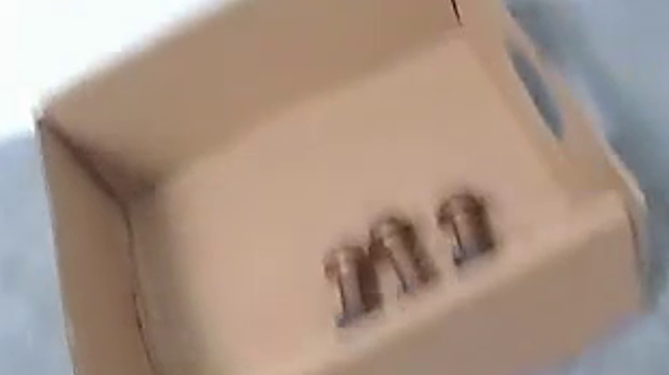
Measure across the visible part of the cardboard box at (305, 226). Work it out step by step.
True size ≈ 19.8 cm
Opposite edges: (69, 348), (568, 91)
Apparent size = √((568 − 69)² + (348 − 91)²) = 561 px
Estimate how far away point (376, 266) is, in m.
0.390
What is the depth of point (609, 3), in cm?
44.2
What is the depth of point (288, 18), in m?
0.428
